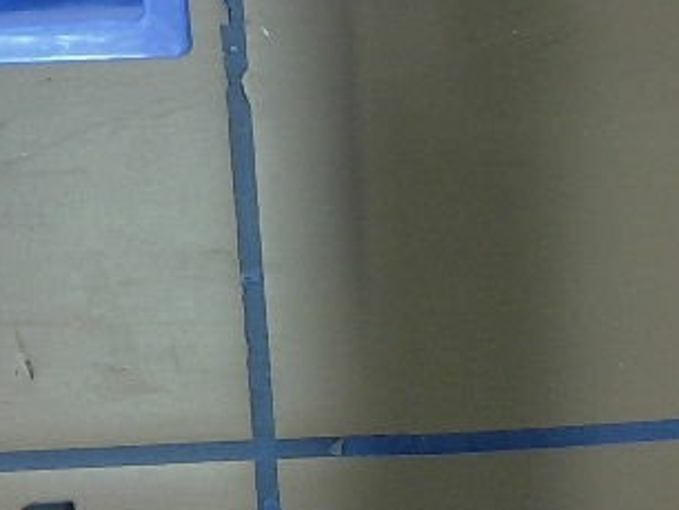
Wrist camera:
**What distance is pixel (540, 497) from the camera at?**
48.5 centimeters

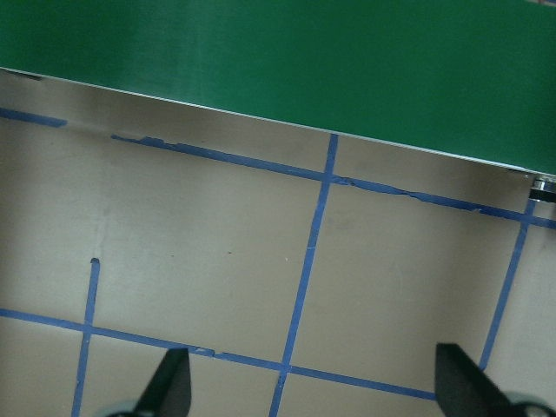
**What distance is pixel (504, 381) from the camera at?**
50.0 centimeters

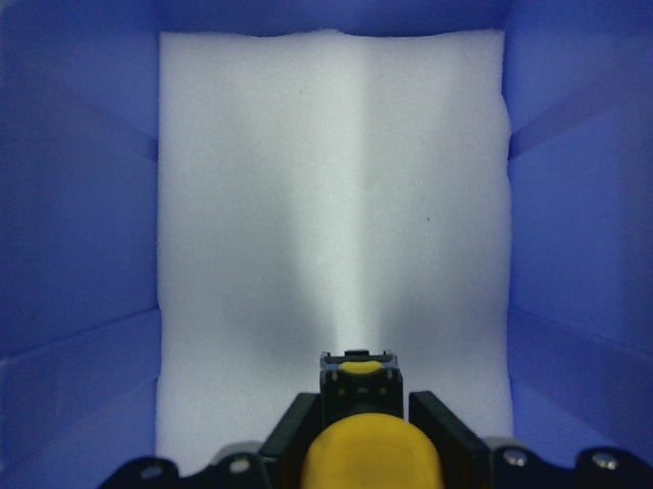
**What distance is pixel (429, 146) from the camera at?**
23.2 centimeters

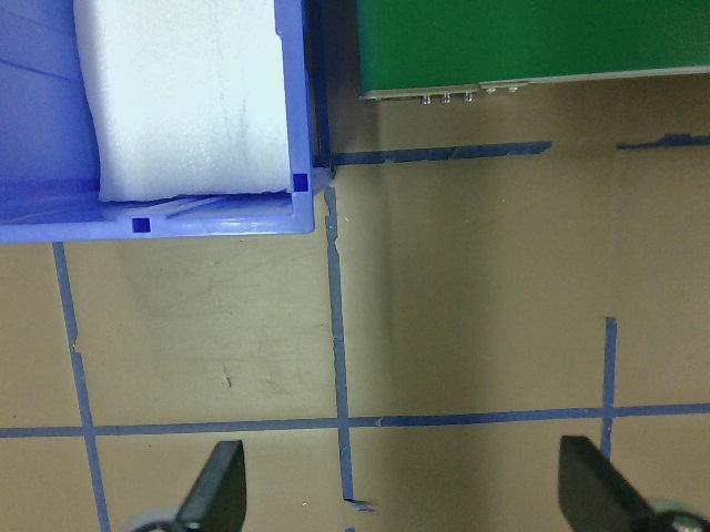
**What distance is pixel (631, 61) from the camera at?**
33.9 centimeters

